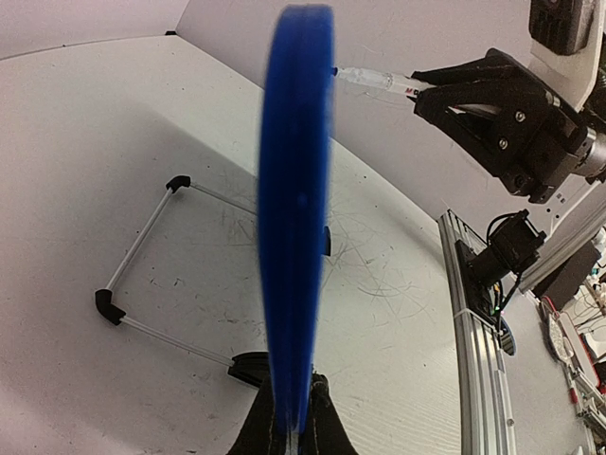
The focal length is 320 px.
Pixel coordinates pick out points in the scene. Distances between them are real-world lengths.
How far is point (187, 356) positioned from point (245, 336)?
0.050 metres

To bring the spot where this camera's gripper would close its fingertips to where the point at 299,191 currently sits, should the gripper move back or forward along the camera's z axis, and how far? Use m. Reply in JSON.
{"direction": "back", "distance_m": 0.056}

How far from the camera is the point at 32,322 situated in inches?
5.69

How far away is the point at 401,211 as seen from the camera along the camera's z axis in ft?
1.823

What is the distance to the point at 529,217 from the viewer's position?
42.5cm

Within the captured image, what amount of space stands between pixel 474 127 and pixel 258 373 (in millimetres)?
209

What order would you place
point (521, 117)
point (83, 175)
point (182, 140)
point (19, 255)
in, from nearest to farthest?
point (521, 117), point (19, 255), point (83, 175), point (182, 140)

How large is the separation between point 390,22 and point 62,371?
0.666m

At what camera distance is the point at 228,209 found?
31.4 cm

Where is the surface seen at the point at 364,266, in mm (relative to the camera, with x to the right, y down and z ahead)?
(82, 54, 376)

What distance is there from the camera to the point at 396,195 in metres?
0.600

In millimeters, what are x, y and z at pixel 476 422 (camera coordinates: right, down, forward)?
(201, 222, 270)

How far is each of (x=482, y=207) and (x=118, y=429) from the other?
2.370 ft

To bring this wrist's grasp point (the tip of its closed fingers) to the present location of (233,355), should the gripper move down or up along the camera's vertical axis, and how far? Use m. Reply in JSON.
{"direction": "down", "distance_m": 0.043}

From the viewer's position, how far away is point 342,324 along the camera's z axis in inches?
11.42

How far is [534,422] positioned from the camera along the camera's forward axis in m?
0.332

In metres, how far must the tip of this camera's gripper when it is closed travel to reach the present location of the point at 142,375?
0.127

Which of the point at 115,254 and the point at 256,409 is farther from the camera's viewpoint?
the point at 115,254

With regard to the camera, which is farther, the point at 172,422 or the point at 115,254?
the point at 115,254

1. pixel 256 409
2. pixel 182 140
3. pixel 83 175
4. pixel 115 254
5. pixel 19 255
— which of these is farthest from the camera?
pixel 182 140

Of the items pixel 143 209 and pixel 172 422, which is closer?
pixel 172 422

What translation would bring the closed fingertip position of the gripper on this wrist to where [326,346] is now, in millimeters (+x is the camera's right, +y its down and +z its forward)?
(26, 55, 169)

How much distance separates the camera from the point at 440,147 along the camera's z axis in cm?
59.4

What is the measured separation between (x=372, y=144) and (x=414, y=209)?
0.155 metres

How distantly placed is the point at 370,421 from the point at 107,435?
0.199 meters

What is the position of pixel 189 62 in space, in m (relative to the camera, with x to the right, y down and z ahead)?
(-0.192, -0.290, 0.519)

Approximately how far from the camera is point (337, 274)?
0.340 meters
